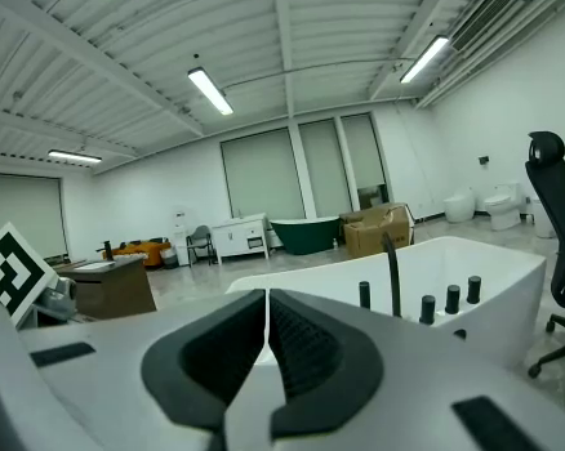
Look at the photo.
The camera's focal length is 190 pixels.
Input: Seen from the camera, which is farther off, the spot at (270, 181) or the spot at (139, 88)? Tell me briefly.
Output: I'd go with the spot at (270, 181).
Input: Out of the spot at (410, 182) and the spot at (254, 49), which is closer in? Tell me briefly.
Output: The spot at (254, 49) is the nearer one.
Input: I want to know how far the spot at (312, 71) is from the camera. Tell me briefly.
Output: 2.45m from the camera.
Input: Compute the depth of the spot at (311, 89) in camera coordinates. Tell me briefly.
Output: The camera is 3.02m from the spot at (311, 89).
Input: The spot at (254, 49) from the spot at (270, 181), distance? Tell me briefly.
Output: Around 2.53m, point to point.
Input: Give me the direct distance from the spot at (223, 67) to the spot at (139, 88). Tell me briefly.
Output: That's roughly 1.16m.
Input: The spot at (223, 67) is how far from the camera? Tell me briefly.
Output: Its depth is about 1.98m.
Input: dist the spot at (410, 182) to the spot at (311, 89)? Tell me briefly.
Output: Approximately 2.80m.
